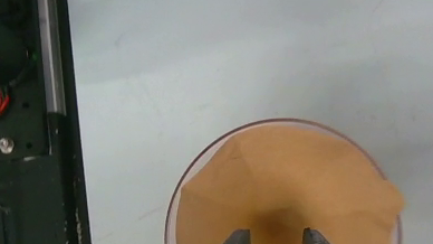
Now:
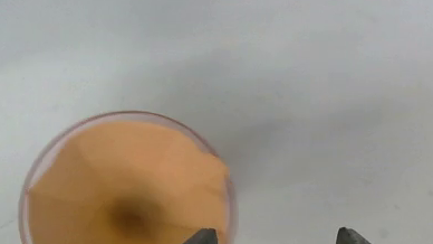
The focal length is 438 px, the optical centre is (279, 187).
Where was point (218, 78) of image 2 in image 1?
[373, 91]
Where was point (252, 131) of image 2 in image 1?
[404, 152]
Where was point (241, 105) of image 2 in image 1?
[395, 123]
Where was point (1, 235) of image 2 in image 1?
[138, 226]
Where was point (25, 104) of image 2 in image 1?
[178, 100]
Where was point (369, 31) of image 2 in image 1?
out of view
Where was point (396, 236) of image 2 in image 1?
out of view
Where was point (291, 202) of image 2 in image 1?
out of view
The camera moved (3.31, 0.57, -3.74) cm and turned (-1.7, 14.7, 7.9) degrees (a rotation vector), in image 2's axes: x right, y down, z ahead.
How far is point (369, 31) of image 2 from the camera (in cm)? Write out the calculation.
Match in image 1: out of view, so can't triangulate
Estimated depth ≈ 52.0 cm
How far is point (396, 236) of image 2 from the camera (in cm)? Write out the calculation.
Match in image 1: out of view, so can't triangulate
Estimated depth ≈ 50.8 cm
